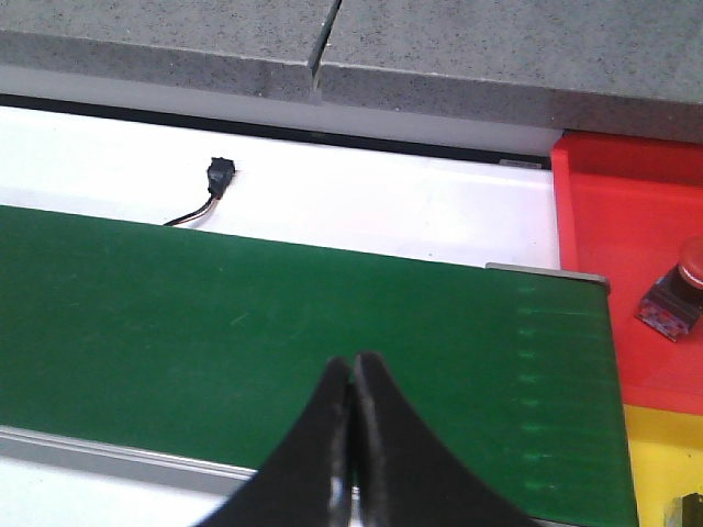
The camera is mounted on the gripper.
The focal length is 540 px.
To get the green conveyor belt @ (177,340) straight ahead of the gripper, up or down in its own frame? Down
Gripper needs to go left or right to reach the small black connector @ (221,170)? Left
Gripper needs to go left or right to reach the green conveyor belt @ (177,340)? Left
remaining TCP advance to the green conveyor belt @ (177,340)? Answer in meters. 0.187 m
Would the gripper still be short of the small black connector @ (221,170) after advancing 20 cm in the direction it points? Yes
